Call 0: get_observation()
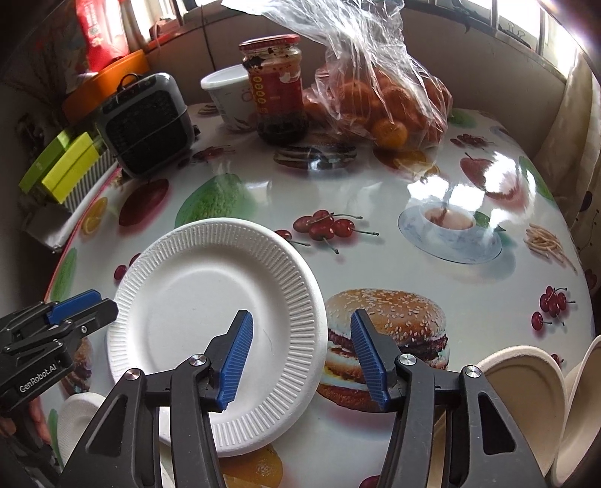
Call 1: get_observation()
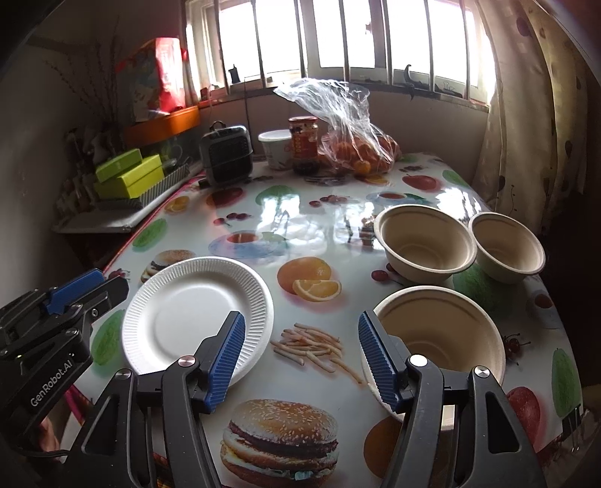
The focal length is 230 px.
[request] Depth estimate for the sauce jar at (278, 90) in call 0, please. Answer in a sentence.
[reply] The camera is separated from the sauce jar at (278, 90) in call 0 by 199 millimetres.
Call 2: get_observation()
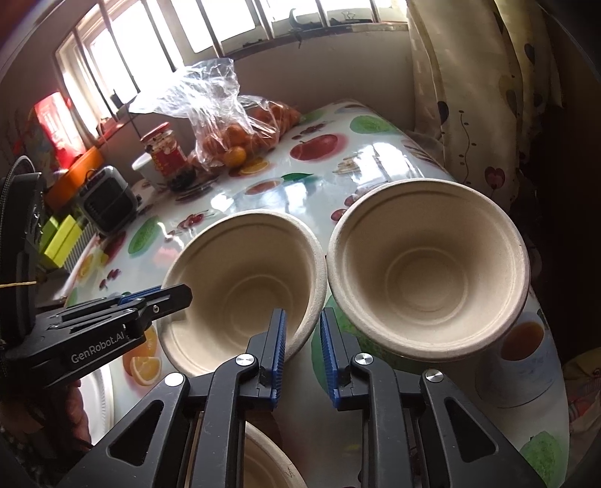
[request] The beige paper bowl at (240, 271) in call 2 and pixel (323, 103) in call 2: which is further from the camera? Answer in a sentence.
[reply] Looking at the beige paper bowl at (240, 271) in call 2 and pixel (323, 103) in call 2, the one further back is pixel (323, 103) in call 2.
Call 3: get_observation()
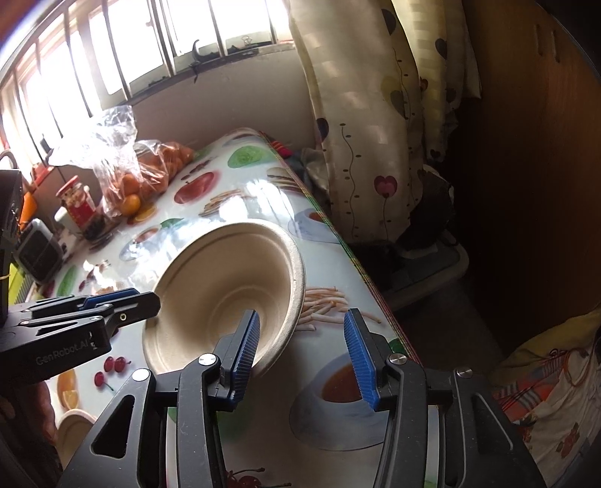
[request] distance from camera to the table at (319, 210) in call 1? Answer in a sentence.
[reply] The camera sees the table at (319, 210) in call 1 at a depth of 387 millimetres.
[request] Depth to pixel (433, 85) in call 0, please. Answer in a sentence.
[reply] The camera is separated from pixel (433, 85) in call 0 by 200 millimetres.
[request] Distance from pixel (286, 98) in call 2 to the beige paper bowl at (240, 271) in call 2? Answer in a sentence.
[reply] The beige paper bowl at (240, 271) in call 2 and pixel (286, 98) in call 2 are 508 millimetres apart.
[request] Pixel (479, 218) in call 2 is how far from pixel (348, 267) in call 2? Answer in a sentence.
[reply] The Euclidean distance from pixel (348, 267) in call 2 to pixel (479, 218) in call 2 measures 104 millimetres.
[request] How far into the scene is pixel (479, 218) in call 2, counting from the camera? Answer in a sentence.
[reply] Pixel (479, 218) in call 2 has a depth from the camera of 126 millimetres.
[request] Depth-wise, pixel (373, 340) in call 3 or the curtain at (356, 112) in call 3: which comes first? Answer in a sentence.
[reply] The nearer to the camera, of pixel (373, 340) in call 3 and the curtain at (356, 112) in call 3, is pixel (373, 340) in call 3.
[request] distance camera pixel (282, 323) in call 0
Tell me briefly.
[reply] Pixel (282, 323) in call 0 is at a depth of 144 millimetres.
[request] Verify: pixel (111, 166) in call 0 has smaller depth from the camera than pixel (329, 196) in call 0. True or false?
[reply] false
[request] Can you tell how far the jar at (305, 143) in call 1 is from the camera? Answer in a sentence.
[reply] Measured from the camera, the jar at (305, 143) in call 1 is 466 millimetres away.
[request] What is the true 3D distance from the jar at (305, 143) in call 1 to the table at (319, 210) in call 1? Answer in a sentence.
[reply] The distance from the jar at (305, 143) in call 1 to the table at (319, 210) in call 1 is 189 millimetres.
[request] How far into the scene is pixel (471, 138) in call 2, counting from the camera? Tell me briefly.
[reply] Pixel (471, 138) in call 2 sits 280 millimetres from the camera.
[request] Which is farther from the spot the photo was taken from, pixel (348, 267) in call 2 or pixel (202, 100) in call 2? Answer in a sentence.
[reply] Of pixel (348, 267) in call 2 and pixel (202, 100) in call 2, the one with the larger depth is pixel (202, 100) in call 2.
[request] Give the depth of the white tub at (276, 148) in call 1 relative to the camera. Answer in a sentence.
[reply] From the lens, the white tub at (276, 148) in call 1 is about 517 millimetres away.
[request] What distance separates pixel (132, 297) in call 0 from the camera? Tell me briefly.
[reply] Pixel (132, 297) in call 0 sits 155 millimetres from the camera.
